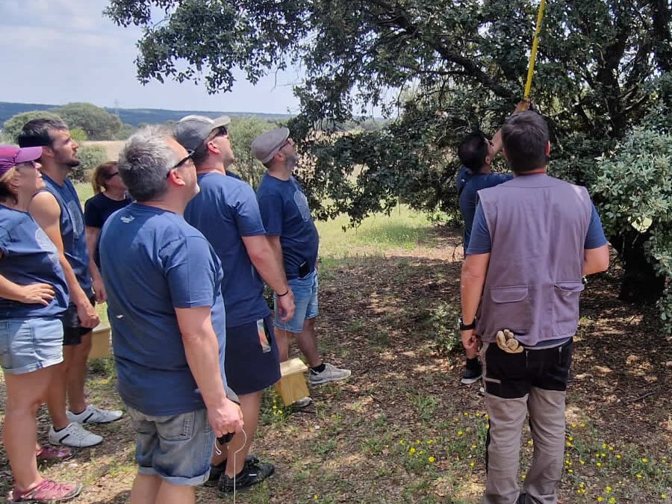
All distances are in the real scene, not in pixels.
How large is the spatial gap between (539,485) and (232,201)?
2.00 m

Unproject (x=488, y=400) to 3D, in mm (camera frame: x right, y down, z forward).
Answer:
(701, 682, 2516)

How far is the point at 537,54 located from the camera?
14.9 feet

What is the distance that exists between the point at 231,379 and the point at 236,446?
0.42 m

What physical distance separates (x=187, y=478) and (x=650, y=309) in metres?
5.04

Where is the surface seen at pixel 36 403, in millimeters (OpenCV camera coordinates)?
(-1565, 793, 2884)

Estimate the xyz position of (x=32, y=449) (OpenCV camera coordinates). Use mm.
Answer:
(-1595, 1036, 2895)

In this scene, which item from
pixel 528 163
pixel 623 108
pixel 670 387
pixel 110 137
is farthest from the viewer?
pixel 110 137

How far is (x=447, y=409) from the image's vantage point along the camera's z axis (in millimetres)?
3865

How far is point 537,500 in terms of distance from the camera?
8.51 feet

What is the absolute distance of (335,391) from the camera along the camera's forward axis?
423 centimetres

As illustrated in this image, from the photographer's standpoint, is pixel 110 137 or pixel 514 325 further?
pixel 110 137

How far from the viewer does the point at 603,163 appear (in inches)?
135

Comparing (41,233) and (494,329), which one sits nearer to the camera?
(494,329)

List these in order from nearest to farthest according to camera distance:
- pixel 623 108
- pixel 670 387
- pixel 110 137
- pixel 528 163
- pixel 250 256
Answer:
pixel 528 163 → pixel 250 256 → pixel 670 387 → pixel 623 108 → pixel 110 137

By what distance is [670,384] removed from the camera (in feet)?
13.4

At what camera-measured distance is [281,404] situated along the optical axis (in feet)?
13.0

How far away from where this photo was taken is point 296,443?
3539 mm

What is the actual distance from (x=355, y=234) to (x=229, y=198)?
346 inches

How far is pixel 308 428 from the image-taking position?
372cm

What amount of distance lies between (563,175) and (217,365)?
126 inches

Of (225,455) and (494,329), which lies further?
(225,455)

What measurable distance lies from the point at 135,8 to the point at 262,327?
10.4ft
